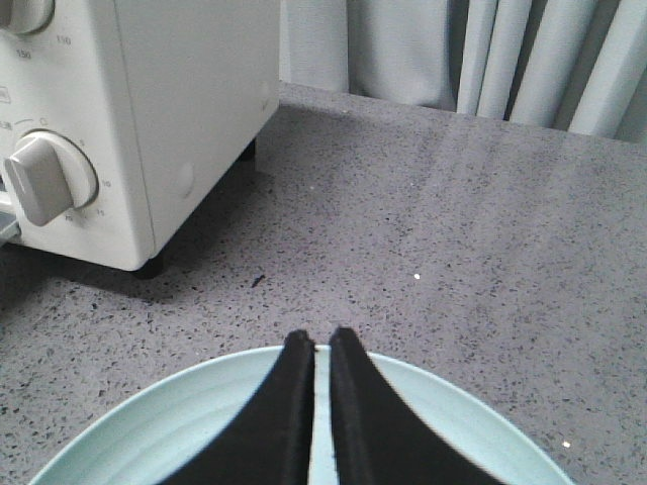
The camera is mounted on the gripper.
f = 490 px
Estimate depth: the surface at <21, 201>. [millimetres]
199 mm
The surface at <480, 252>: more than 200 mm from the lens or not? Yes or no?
Yes
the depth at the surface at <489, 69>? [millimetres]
479 mm
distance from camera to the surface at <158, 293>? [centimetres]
26.5 cm
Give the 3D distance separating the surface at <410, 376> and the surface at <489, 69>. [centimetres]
36.9 cm
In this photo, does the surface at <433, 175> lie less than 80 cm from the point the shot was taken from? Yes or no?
Yes
